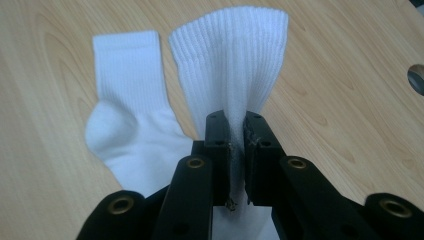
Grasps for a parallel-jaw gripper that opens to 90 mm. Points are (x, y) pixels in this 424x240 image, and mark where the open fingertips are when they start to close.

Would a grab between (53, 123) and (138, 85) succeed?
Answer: No

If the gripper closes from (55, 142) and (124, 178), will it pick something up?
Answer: No

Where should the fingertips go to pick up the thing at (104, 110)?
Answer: [[85, 120], [139, 139]]

